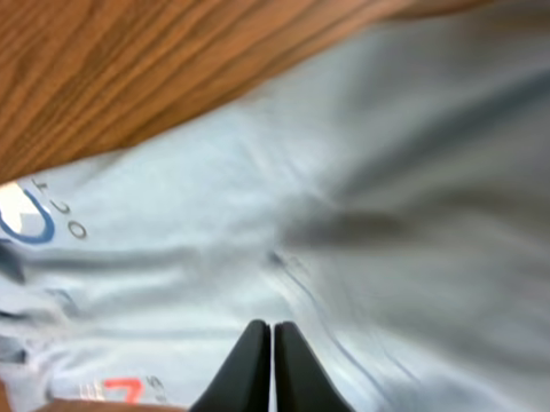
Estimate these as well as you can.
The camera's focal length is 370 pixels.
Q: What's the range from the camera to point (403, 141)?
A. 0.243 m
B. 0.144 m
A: B
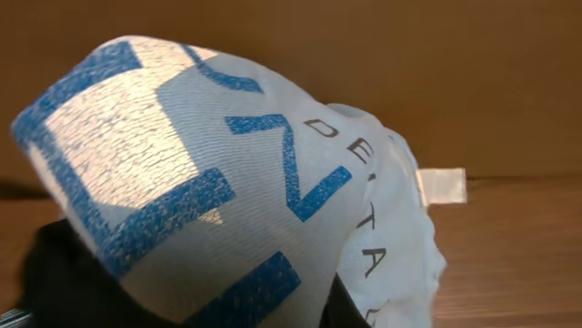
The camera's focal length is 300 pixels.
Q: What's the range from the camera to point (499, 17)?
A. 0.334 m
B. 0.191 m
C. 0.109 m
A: B
